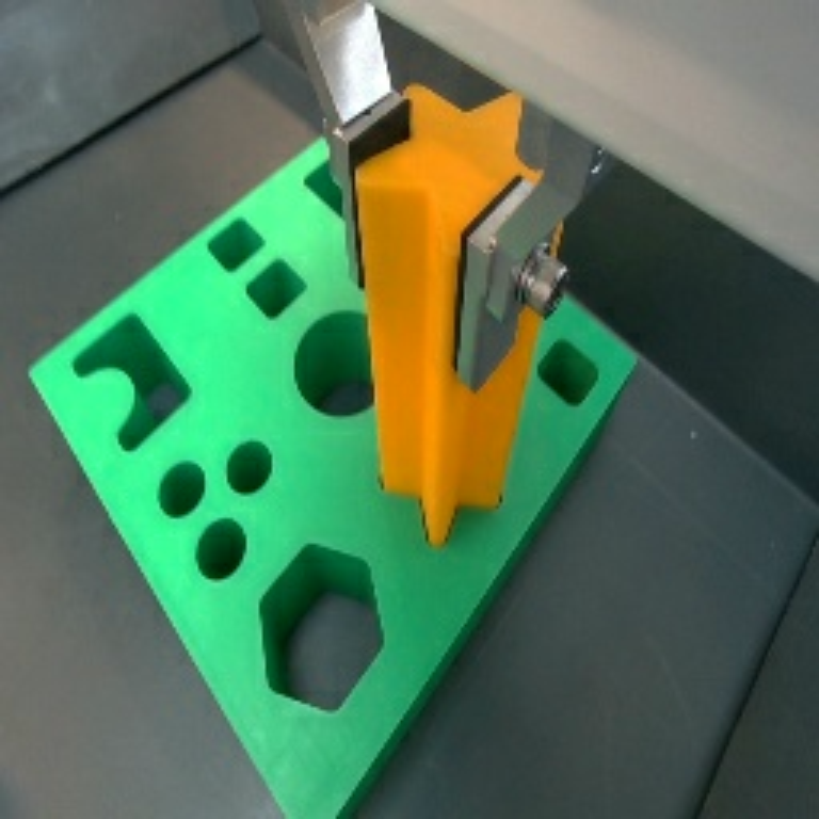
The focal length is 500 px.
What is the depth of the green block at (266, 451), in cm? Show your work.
Physical size ~ 23.6 cm
Edges: (81, 330), (488, 596)
Size in the image = sqrt((488 - 81)**2 + (596 - 330)**2) = 486 px
Depth = focal length * physical size / size in the image = 500 * 23.6 / 486 = 24.3 cm
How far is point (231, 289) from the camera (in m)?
0.281
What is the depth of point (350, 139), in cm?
12.6
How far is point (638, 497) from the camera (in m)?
0.284
